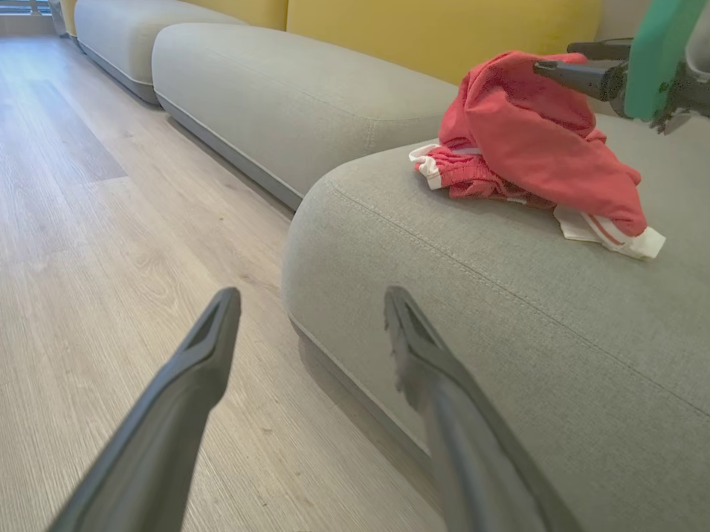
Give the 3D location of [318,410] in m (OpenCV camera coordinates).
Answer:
(-0.060, 0.229, 0.580)

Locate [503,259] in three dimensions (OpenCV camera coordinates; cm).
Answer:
(14.2, -0.7, 36.2)

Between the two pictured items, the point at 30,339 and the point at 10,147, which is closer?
the point at 30,339

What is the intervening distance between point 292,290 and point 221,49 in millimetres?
903

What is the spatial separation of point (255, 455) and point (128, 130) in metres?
1.324

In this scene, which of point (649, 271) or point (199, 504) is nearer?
point (649, 271)

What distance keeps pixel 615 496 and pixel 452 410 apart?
0.343 metres

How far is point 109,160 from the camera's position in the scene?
107.9 cm

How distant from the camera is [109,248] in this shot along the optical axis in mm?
771

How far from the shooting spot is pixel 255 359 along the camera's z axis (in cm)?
62.6

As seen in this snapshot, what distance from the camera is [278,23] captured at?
1612mm

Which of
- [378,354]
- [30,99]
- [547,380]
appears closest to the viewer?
[547,380]

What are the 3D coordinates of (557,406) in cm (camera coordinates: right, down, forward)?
(16.7, 11.7, 31.7)

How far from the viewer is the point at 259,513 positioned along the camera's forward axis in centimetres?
45.5

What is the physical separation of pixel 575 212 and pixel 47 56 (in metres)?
2.838

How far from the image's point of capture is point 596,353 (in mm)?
309

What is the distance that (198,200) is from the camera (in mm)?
987

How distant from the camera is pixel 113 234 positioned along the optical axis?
0.810 m

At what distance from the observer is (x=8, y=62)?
1717 millimetres

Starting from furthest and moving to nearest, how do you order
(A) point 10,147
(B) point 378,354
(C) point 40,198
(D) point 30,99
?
(D) point 30,99 > (A) point 10,147 > (C) point 40,198 > (B) point 378,354

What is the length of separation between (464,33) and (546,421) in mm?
1119

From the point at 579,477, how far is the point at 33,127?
1.740 metres

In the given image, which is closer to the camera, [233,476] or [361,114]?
[233,476]
